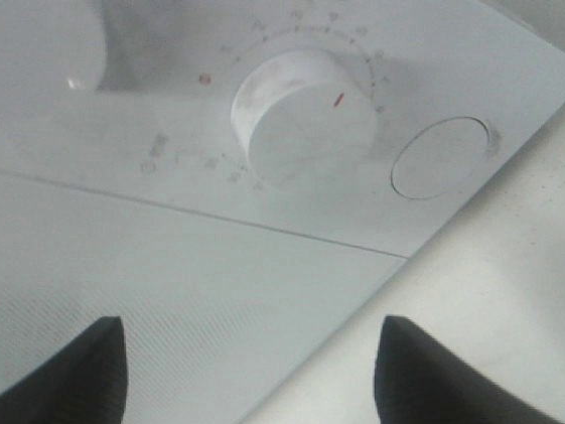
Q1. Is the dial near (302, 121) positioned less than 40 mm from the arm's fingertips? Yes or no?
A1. No

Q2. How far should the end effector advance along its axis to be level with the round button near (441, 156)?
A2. 6.8 cm

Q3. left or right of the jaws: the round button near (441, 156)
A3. Right

